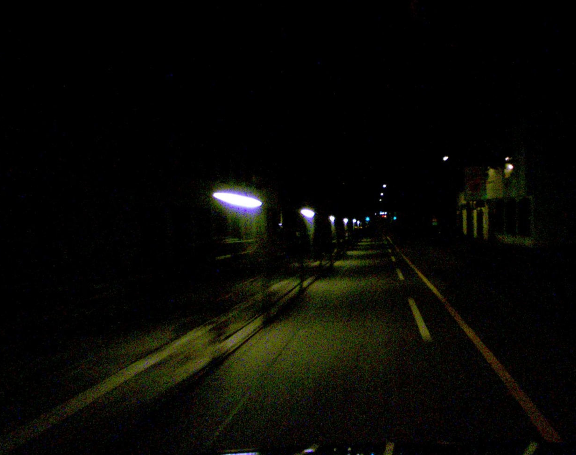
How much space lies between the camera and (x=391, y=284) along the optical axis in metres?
11.4

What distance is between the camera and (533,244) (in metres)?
20.4

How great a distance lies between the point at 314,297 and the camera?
10.2 meters

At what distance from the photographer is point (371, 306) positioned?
8.56 metres

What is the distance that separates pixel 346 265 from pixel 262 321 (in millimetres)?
10297

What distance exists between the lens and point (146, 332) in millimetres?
7810

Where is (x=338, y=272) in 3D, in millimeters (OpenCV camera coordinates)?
(1836, 1618, 15225)

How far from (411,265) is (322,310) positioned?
8275 mm

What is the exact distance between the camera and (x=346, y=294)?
10294mm

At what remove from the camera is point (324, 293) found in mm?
10762

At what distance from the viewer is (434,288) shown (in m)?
10.2

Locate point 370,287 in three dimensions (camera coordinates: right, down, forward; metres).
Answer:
(2.15, 1.58, 10.96)

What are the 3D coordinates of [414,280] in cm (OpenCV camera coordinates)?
(363, 153, 1173)

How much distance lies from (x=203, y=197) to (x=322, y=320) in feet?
80.7

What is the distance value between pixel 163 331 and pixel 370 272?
8.46m

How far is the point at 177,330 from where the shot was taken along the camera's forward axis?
773cm
